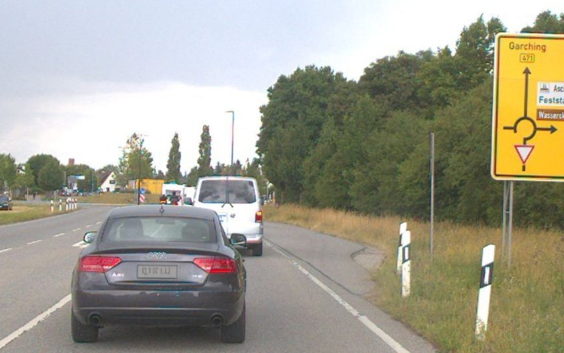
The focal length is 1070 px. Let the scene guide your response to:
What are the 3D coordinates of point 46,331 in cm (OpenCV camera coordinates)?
(-266, 166, 1199)

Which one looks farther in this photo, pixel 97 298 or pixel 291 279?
pixel 291 279

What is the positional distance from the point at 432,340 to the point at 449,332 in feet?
2.51

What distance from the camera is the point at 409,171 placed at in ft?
175

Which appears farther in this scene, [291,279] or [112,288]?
[291,279]

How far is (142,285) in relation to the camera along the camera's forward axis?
10.2 metres

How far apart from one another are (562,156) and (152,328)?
14.0 m

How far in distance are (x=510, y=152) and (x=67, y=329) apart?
12745 millimetres

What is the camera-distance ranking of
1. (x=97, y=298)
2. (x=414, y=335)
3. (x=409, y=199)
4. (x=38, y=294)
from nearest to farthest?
(x=97, y=298) < (x=414, y=335) < (x=38, y=294) < (x=409, y=199)

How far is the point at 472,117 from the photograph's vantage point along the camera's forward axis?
4634 centimetres

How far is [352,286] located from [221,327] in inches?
323

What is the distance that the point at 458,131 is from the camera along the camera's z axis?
47145 millimetres

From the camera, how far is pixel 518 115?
73.8 ft

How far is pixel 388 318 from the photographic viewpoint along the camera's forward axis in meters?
14.1

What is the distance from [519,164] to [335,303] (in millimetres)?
8198

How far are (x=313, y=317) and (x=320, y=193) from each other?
55663 mm

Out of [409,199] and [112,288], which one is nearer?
[112,288]

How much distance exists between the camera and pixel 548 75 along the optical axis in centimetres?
2249

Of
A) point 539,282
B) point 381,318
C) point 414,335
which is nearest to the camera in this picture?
point 414,335

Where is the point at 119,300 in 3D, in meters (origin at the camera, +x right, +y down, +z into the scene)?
(-1.55, 1.13, 10.19)

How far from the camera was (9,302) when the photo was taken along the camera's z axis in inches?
596

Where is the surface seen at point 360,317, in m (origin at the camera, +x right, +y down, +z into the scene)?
(1.01, 1.75, 13.93)

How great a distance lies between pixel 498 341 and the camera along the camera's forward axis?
38.3ft
